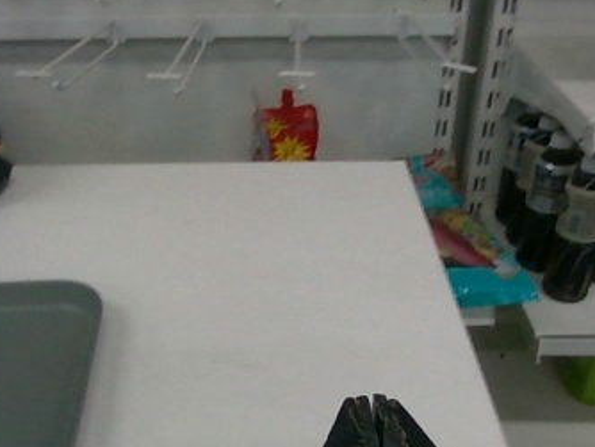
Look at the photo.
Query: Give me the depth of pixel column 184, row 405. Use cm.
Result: Approximately 39.6 centimetres.
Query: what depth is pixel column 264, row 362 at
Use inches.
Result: I'd estimate 16.9 inches.
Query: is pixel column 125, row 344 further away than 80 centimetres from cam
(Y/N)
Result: N
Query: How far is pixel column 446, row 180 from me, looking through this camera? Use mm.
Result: It's roughly 1078 millimetres from the lens.
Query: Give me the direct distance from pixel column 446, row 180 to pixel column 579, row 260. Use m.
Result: 0.230 metres or so.
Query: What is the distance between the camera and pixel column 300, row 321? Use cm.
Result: Around 46.2 centimetres.
